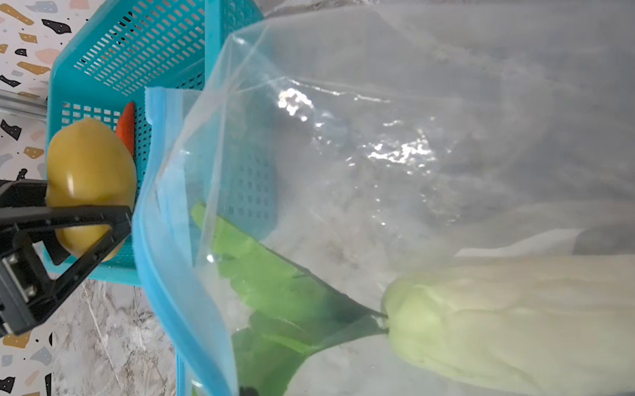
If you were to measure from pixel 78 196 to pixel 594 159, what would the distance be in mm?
283

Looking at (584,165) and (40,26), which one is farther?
(40,26)

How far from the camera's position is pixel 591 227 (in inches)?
8.21

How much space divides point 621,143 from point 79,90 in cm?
53.1

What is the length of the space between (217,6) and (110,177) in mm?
127

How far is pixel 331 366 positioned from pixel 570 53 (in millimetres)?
231

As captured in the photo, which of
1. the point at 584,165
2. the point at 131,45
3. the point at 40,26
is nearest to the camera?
the point at 584,165

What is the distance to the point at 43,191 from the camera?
8.53 inches

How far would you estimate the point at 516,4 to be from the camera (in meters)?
0.234

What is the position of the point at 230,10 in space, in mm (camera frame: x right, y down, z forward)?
(-64, -127, 248)

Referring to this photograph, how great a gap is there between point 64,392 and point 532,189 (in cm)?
75.2

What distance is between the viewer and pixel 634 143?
0.204 meters

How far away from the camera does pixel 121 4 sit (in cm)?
31.2

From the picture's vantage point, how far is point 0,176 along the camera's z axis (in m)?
0.620

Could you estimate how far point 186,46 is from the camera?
0.370m

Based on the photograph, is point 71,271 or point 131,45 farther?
point 131,45

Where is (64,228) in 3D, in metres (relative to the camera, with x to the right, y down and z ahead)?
(-0.161, 0.018, 0.195)

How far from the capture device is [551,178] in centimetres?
21.8

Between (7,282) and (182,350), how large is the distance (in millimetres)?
159

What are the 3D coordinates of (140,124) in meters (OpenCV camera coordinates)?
(-0.251, -0.099, 0.461)

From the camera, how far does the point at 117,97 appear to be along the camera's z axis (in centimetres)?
46.2

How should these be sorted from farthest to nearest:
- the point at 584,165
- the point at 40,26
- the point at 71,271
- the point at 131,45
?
the point at 40,26, the point at 131,45, the point at 584,165, the point at 71,271
